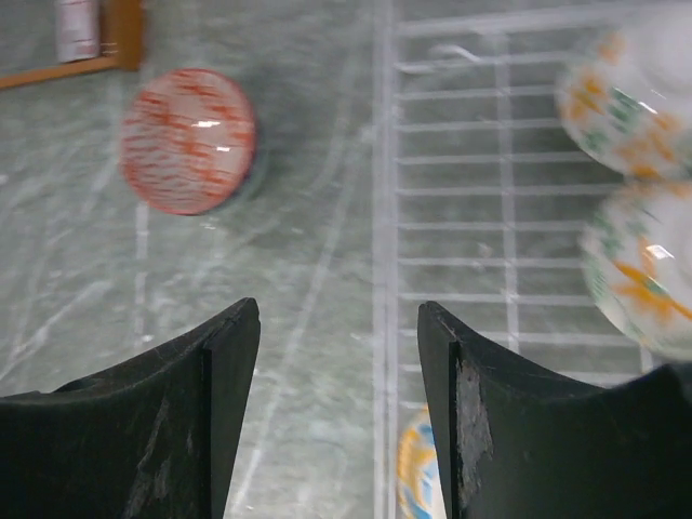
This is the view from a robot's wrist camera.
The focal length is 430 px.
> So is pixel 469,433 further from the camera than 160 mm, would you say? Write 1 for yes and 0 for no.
0
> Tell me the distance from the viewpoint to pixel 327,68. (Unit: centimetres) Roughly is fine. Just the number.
41
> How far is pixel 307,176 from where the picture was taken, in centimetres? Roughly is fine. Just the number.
40
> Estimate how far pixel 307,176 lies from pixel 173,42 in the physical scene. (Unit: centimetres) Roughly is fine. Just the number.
22
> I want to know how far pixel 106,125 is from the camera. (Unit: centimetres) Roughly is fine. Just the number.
45
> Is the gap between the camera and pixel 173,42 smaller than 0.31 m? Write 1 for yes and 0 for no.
0
